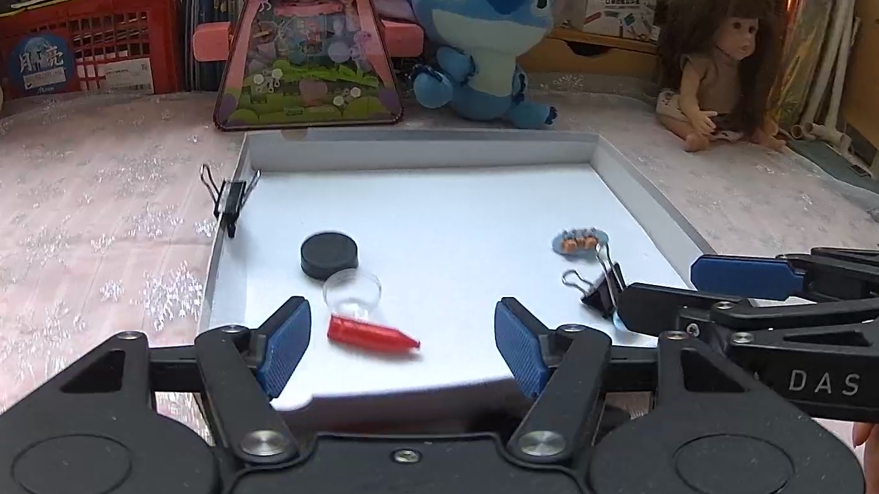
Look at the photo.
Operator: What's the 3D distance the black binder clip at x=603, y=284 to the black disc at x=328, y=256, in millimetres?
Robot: 160
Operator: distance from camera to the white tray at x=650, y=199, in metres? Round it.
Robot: 0.33
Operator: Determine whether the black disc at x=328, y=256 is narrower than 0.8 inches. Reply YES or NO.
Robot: NO
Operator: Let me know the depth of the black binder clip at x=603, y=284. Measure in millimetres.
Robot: 256
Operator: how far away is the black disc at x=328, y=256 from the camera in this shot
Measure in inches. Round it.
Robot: 10
